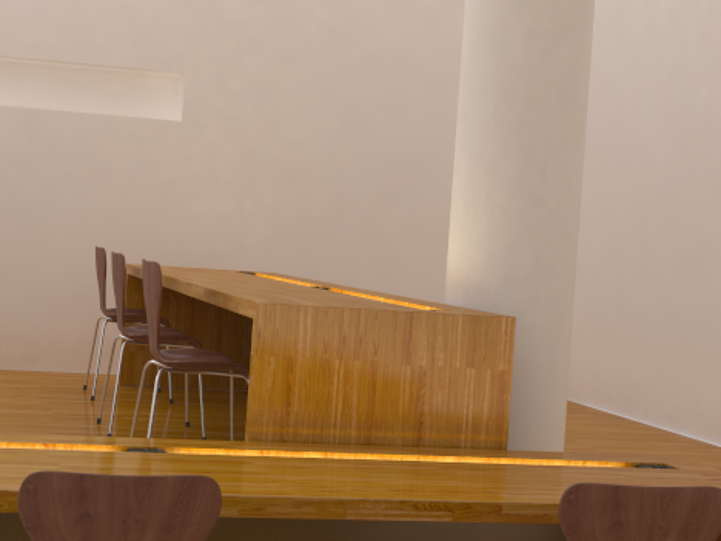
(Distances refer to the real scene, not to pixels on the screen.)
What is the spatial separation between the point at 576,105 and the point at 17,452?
2.18 m

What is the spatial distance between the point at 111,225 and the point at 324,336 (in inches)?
145

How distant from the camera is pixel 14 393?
6.15 m

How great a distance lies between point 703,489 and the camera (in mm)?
2971

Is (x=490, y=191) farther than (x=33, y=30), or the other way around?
(x=33, y=30)

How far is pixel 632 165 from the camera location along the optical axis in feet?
23.4

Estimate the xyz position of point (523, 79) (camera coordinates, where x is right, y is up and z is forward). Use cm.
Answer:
(52, 61, 440)

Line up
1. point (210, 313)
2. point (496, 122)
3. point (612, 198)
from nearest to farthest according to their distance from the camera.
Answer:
point (496, 122), point (210, 313), point (612, 198)

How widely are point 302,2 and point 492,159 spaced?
332cm

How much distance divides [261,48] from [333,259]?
1226mm

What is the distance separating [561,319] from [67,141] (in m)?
3.55

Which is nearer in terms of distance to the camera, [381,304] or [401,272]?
[381,304]

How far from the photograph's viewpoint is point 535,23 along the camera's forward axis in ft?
14.4

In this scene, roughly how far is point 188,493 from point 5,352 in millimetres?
4730

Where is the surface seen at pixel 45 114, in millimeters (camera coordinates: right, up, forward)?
(-1661, 820, 7107)

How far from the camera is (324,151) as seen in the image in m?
7.54

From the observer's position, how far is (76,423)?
17.7 feet

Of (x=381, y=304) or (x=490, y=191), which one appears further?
(x=490, y=191)

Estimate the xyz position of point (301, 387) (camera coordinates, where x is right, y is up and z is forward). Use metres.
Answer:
(-0.17, -0.32, 3.78)

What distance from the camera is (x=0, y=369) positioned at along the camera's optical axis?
7093 mm

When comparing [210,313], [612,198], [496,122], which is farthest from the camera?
[612,198]

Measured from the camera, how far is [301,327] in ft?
12.4

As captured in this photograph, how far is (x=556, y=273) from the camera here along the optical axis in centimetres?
446
